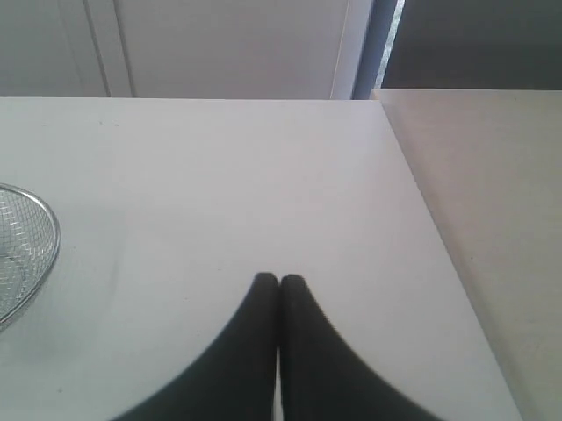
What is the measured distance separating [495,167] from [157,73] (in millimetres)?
744

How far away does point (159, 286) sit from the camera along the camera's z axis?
46.3cm

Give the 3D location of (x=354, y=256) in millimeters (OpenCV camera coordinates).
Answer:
(86, 76, 500)

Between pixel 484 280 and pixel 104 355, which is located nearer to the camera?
pixel 104 355

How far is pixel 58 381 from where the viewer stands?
39.1 cm

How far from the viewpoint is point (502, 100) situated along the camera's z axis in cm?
77.1

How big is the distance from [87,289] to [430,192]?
44.6cm

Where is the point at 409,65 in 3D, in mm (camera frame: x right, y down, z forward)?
(301, -291, 1010)

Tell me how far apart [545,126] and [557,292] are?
342 millimetres

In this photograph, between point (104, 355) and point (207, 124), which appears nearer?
point (104, 355)

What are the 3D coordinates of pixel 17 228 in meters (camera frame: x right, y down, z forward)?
(-0.285, 0.041, 0.473)

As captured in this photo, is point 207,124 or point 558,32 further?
point 558,32

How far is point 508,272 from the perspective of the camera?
0.510 m

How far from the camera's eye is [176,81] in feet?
3.372

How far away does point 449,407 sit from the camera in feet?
1.277

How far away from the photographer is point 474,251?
1.740 ft

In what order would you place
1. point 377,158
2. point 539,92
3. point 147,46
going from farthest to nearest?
point 147,46
point 539,92
point 377,158

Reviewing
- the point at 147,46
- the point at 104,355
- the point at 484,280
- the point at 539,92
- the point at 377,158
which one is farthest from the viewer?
the point at 147,46

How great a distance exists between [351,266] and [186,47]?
2.276 feet

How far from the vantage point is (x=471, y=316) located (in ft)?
1.491

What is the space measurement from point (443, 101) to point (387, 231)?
349 mm

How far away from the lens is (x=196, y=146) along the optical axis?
0.626 meters

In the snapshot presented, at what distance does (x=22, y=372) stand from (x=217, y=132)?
38.5cm
